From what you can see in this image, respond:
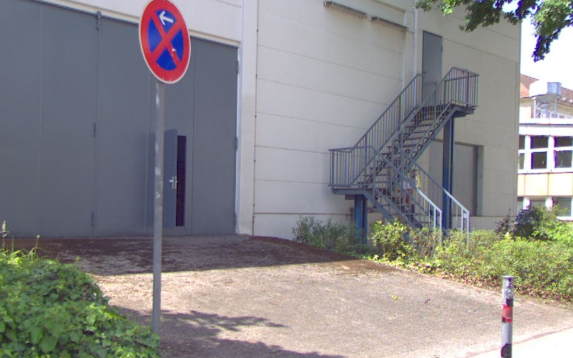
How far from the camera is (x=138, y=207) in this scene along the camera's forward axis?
11538mm

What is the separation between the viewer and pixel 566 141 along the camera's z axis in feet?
131

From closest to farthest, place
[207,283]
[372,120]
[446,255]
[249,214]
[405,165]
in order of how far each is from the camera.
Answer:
1. [207,283]
2. [446,255]
3. [249,214]
4. [405,165]
5. [372,120]

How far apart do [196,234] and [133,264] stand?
4.27 m

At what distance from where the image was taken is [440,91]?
18699 millimetres

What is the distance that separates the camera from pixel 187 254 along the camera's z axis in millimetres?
9402

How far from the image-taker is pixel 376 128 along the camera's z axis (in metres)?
16.8

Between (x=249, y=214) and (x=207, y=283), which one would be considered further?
(x=249, y=214)

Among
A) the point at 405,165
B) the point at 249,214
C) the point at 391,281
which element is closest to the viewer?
the point at 391,281

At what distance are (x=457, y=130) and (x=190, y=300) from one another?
14533 millimetres

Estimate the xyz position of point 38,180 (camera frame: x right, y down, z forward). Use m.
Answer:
(-4.45, 0.01, 10.09)

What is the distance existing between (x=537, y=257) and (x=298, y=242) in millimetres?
4303

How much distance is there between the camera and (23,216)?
9.84m

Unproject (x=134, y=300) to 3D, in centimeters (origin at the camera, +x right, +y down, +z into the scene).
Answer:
(-168, 129, 629)

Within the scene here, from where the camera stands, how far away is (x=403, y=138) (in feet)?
55.2

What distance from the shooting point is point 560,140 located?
4032 cm

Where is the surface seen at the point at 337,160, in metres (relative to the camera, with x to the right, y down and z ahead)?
(1.27, -0.44, 15.58)

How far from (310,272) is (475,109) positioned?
1300cm

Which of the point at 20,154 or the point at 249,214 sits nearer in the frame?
the point at 20,154

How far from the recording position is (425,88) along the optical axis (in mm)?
18003

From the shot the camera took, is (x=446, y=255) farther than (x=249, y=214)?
No

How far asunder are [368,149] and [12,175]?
9839 millimetres

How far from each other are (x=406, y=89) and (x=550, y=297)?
9.78 m
